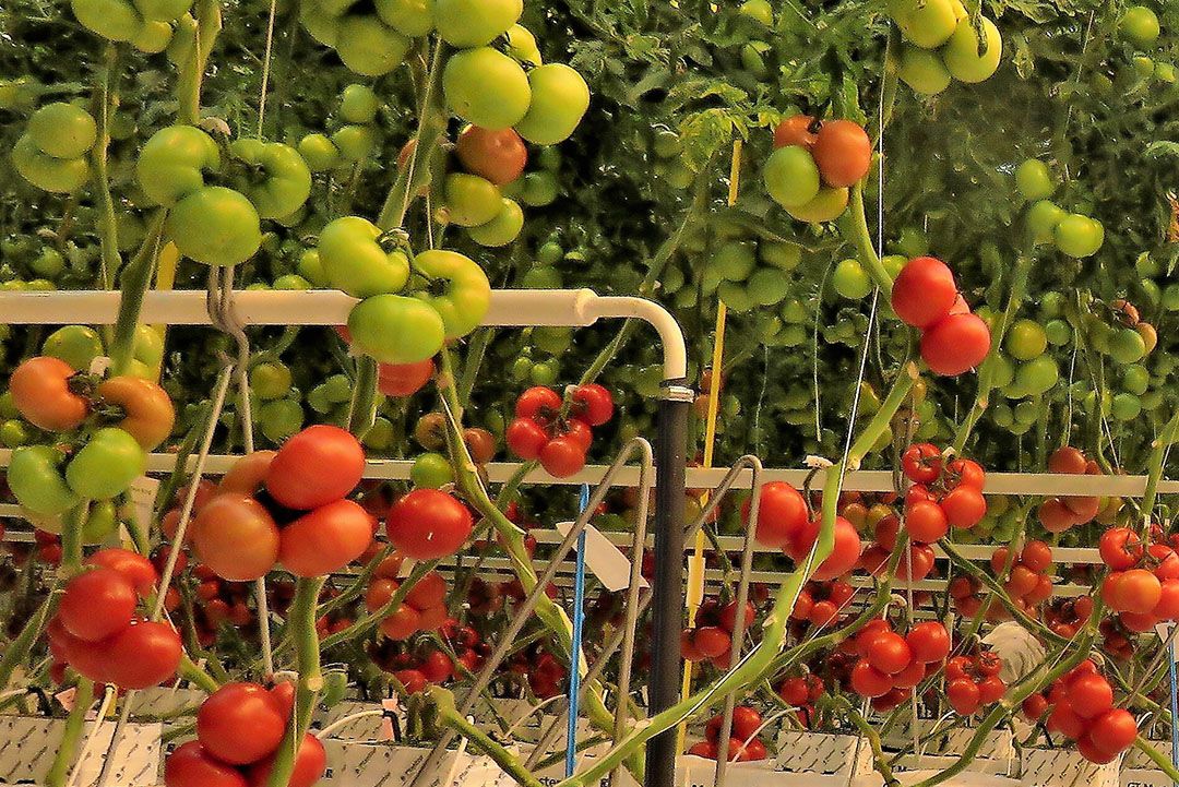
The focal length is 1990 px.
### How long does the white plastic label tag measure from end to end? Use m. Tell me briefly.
At full length, the white plastic label tag measures close to 0.09 m.

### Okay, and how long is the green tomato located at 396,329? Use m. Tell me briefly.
The longest measurement of the green tomato located at 396,329 is around 0.07 m.

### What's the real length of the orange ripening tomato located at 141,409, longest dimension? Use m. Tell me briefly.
The estimate for the length of the orange ripening tomato located at 141,409 is 0.06 m.

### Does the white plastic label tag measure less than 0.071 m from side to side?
yes

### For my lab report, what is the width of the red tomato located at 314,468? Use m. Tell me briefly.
Edge to edge, the red tomato located at 314,468 spans 0.08 m.

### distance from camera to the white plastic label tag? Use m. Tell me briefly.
The camera is separated from the white plastic label tag by 1.86 m.

